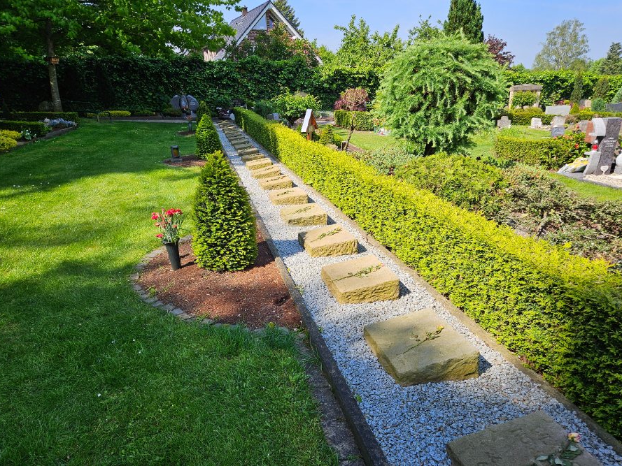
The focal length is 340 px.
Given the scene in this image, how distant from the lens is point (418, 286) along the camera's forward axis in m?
5.30

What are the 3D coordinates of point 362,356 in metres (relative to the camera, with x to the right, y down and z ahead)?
(0.59, 1.41, 3.91)

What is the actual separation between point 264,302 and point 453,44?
8.22 meters

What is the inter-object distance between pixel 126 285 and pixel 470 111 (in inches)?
367

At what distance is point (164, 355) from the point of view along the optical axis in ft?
13.0

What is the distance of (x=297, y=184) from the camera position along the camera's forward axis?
11.2 m

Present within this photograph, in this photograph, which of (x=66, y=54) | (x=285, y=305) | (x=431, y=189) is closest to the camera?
(x=285, y=305)

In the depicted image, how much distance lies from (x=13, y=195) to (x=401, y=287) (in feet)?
35.7

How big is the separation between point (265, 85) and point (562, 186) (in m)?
28.8

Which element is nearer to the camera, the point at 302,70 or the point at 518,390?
the point at 518,390

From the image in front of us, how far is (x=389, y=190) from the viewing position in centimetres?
613

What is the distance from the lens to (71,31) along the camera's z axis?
64.2 feet

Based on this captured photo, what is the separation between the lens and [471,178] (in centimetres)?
753

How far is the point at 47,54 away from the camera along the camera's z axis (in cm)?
2339

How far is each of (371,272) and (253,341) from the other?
2.02 metres

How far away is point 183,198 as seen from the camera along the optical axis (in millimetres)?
9737

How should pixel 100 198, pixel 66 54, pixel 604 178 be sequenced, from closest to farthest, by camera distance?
pixel 100 198 < pixel 604 178 < pixel 66 54

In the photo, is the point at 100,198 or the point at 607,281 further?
the point at 100,198

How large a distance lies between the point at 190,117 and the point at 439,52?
54.2 feet

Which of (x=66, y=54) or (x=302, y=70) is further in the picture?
(x=302, y=70)

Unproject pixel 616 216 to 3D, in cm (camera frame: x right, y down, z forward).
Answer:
(543, -30, 598)

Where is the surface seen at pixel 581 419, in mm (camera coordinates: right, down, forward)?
(2432, 1682, 3040)

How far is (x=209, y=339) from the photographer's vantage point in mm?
4217
